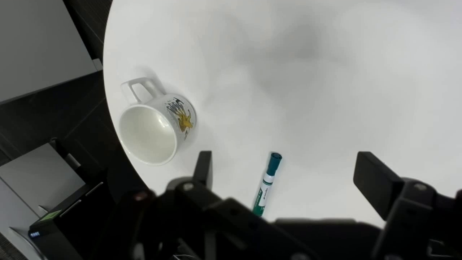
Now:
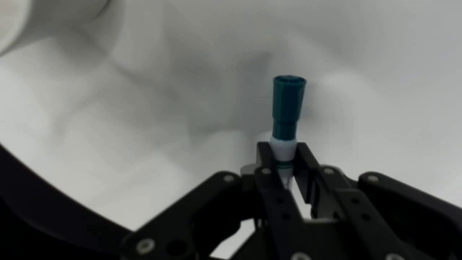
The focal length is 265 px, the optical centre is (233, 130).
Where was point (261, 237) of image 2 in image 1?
on the gripper
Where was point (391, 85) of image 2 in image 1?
[305, 175]
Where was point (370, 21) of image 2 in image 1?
[292, 149]
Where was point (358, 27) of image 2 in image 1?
[287, 150]
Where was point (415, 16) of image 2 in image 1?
[311, 150]
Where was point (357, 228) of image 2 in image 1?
on the gripper
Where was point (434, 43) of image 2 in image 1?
[321, 161]
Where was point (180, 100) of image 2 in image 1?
[213, 167]
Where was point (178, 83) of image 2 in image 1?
[212, 160]
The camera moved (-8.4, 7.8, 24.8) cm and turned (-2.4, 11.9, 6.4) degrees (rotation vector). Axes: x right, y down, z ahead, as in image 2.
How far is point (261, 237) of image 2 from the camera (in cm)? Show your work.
Same point in image 1: it moves with the camera, so can't triangulate
Depth by eye ≈ 8.8 cm
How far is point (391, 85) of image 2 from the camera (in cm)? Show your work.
Same point in image 1: (305, 175)
Lens distortion: small
Without the rotation = (305, 175) rotated by (2.4, -11.9, -6.4) degrees = (252, 157)
Parallax in x = 252 - 391 = -139 px
Pixels from centre = 252 - 233 = 19 px
Depth = (focal length · move right - pixels from centre · move ahead) / parallax = (265 · (-8.4) - 19 · 24.8) / (-139) = (-2226 - 471.2) / (-139) = -2697.2 / (-139) = 19.4 cm
